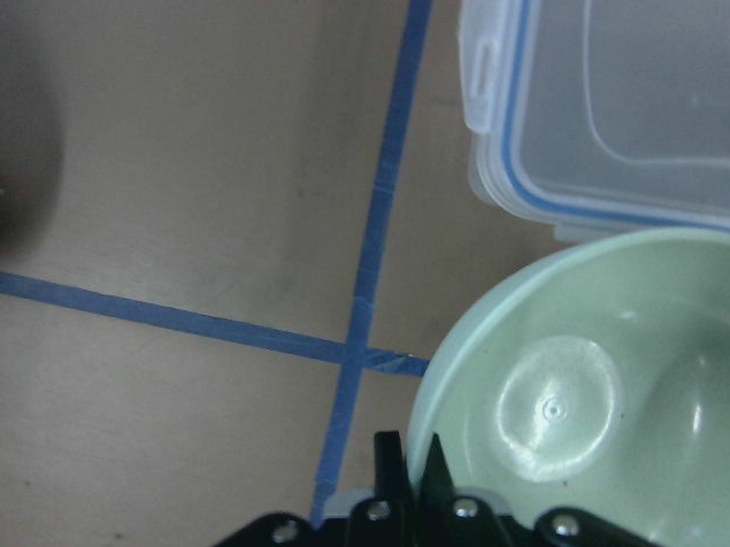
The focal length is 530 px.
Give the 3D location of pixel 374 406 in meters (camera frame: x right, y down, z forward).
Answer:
(0.004, 0.062, 0.251)

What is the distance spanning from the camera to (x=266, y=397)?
0.826 feet

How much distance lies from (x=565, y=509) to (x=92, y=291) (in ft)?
0.728

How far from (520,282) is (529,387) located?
46 millimetres

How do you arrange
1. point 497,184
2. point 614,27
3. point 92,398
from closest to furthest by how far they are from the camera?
point 497,184 < point 614,27 < point 92,398

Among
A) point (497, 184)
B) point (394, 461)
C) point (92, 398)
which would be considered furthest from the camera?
point (92, 398)

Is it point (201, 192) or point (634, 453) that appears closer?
point (634, 453)

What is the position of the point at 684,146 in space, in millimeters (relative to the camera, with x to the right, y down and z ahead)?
(141, -56, 234)

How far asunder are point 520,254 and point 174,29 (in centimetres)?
18.4

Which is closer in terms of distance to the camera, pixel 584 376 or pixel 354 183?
pixel 584 376

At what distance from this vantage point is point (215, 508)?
257 mm

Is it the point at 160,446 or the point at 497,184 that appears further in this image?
the point at 160,446

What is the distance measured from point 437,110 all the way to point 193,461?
19.9cm

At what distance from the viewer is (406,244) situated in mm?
244

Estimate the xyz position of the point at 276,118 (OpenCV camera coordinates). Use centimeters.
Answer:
(-4.0, -6.9, 24.0)

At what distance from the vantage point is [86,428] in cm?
25.5

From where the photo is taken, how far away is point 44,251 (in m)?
0.247

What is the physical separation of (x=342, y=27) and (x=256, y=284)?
121 mm

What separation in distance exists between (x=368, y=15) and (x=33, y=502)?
0.279 metres

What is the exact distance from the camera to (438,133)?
23.9 centimetres

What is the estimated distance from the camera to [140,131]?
0.241m

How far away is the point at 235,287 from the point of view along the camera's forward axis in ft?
0.811

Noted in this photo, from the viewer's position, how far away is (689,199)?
23.6 centimetres
